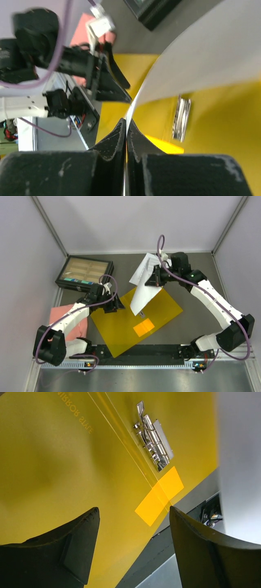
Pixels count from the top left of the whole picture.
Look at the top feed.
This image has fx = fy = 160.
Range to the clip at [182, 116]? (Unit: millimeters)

377 millimeters

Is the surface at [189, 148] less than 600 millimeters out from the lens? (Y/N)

Y

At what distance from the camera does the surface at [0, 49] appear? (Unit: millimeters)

277 millimeters

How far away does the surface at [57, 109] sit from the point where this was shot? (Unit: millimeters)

488 millimeters

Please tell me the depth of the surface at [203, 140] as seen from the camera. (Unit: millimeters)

346 millimeters

